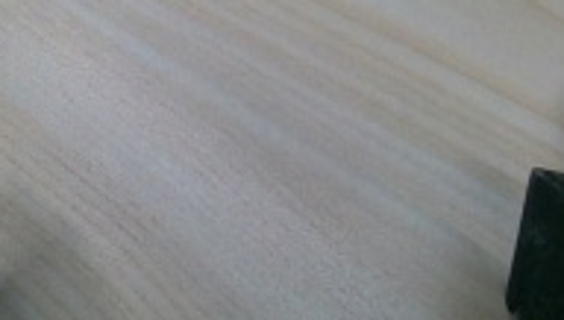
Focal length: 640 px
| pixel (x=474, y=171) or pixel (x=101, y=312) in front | pixel (x=101, y=312) |
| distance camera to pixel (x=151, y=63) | 12.0 centimeters |
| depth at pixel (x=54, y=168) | 10.7 centimeters |
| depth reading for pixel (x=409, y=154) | 11.8 centimeters |
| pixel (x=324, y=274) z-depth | 10.5 centimeters |
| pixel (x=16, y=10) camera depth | 12.2 centimeters |
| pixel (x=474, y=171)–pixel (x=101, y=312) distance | 6.8 centimeters |
